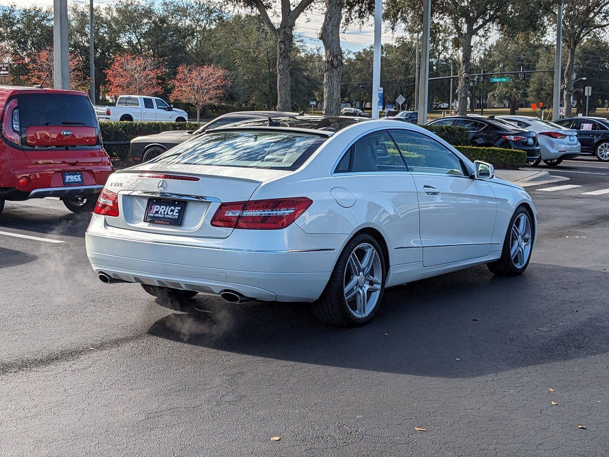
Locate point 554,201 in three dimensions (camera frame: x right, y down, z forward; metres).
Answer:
(5.16, -0.56, 15.41)

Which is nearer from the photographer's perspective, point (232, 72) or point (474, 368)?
point (474, 368)

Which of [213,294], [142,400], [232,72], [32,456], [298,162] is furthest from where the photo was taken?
[232,72]

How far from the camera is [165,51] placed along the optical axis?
64.6m

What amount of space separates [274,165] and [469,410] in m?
2.30

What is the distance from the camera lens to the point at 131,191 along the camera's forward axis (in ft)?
17.9

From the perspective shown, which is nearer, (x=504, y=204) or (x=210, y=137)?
(x=210, y=137)

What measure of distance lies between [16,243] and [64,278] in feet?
7.04

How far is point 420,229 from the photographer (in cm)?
623

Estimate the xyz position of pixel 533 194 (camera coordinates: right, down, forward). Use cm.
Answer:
(516, -78, 1680)

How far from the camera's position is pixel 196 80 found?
53562 millimetres

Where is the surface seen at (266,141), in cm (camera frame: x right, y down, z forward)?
(-30, -69, 591)

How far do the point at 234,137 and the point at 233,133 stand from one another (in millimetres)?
120

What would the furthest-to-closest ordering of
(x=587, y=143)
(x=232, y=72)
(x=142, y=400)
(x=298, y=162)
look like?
(x=232, y=72) > (x=587, y=143) > (x=298, y=162) > (x=142, y=400)

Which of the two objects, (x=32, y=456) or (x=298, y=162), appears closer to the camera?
(x=32, y=456)

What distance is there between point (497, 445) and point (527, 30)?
40.7 m

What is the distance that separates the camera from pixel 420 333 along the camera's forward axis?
18.3 feet

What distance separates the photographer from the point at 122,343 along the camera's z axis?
5.22 meters

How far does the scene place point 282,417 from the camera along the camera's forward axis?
155 inches

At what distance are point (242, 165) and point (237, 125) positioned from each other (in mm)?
1589

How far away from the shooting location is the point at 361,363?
15.9 ft

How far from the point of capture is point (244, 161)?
5625 mm

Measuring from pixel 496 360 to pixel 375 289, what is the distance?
3.82 ft
